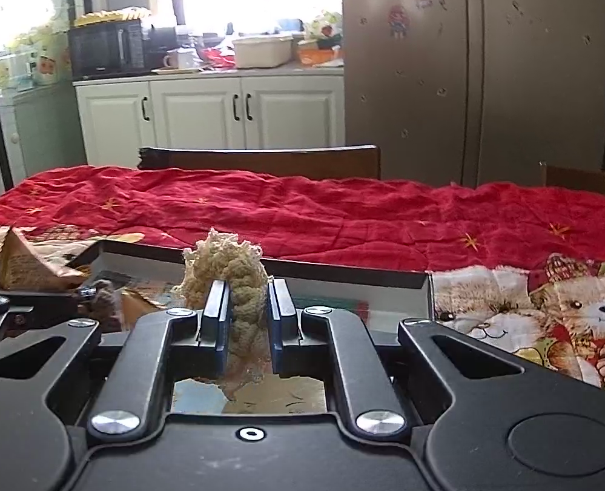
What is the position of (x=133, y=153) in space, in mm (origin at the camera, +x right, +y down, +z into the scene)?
(-800, -428, 2007)

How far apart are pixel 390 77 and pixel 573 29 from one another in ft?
2.056

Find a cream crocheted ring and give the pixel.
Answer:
(232,279)

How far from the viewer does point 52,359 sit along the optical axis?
68mm

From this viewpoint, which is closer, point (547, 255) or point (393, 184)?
point (547, 255)

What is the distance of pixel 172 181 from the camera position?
25.72 inches

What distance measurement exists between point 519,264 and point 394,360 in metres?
0.385

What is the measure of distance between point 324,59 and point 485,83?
76.6cm

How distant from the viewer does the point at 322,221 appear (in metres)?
0.522

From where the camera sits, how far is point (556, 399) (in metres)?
0.062

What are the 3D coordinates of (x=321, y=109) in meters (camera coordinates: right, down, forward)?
(0.082, -0.534, 1.728)

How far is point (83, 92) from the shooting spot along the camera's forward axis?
6.288 ft

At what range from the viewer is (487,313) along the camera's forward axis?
14.33 inches

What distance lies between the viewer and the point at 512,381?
0.222 ft

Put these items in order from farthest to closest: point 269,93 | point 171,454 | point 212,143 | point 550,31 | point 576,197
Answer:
point 212,143
point 269,93
point 550,31
point 576,197
point 171,454

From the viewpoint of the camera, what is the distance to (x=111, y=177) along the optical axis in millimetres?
666

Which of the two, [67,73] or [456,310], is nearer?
[456,310]

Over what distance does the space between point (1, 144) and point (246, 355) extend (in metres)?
2.022
